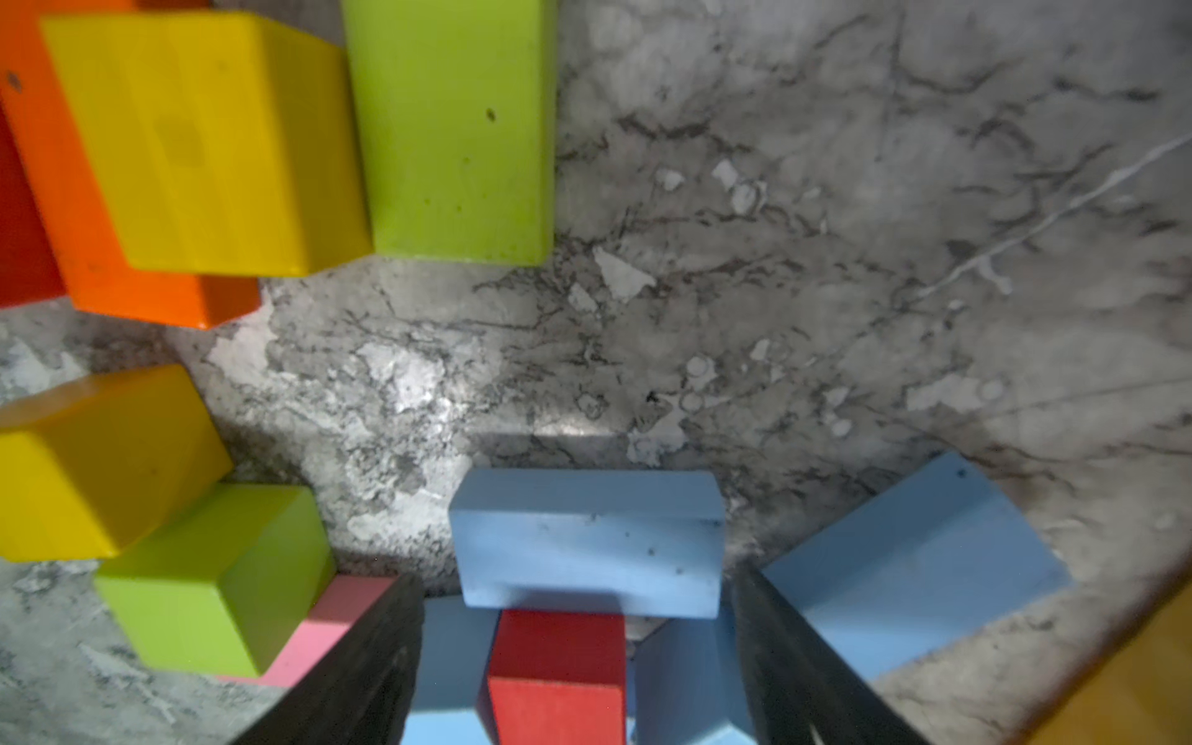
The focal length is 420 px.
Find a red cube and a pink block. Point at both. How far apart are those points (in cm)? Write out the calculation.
Red cube: pixel (556, 665), depth ~ 9.1 cm
Pink block: pixel (349, 596), depth ~ 11.6 cm
Offset in the image plane ~ 5.9 cm
Depth offset = 11.6 - 9.1 = 2.5 cm
Total distance = sqrt(offset in the image plane**2 + depth offset**2) = sqrt(5.9**2 + 2.5**2) = 6.4 cm
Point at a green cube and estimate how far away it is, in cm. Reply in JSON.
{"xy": [208, 593], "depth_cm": 8.7}
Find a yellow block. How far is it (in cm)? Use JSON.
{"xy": [208, 99], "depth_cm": 5.3}
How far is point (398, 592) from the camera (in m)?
0.086
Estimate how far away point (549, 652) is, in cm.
9.3
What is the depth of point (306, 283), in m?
0.093
